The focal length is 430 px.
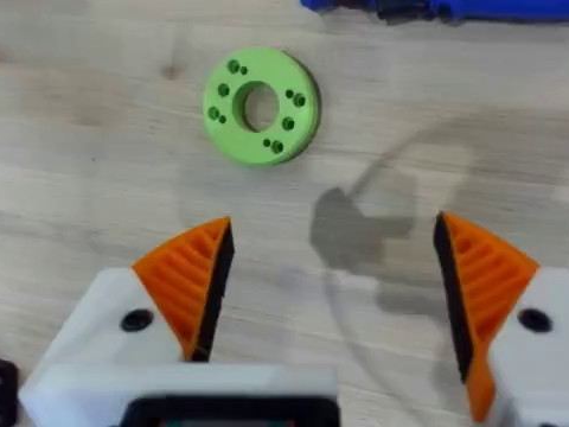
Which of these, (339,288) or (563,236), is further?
(339,288)

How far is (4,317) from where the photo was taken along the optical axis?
457 mm

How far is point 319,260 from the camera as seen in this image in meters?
0.347

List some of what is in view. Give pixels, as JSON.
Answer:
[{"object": "screwdriver", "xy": [473, 8]}]

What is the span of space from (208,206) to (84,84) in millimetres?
155

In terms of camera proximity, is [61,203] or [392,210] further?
[61,203]

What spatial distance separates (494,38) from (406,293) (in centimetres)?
19.5

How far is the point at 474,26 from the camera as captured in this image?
0.954 feet

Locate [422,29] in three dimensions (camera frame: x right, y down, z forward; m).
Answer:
(0.099, -0.133, 0.302)

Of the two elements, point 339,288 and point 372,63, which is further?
point 339,288

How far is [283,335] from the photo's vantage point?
36.5 centimetres

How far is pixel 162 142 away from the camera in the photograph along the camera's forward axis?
378mm

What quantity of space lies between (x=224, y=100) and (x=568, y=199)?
25.9 cm

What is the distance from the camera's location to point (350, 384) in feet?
1.156

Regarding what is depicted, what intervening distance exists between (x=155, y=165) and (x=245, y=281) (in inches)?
4.97

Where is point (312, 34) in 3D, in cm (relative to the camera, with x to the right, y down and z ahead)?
(2.1, -13.6, 32.7)

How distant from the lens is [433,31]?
0.983ft

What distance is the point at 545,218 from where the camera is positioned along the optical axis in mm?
291
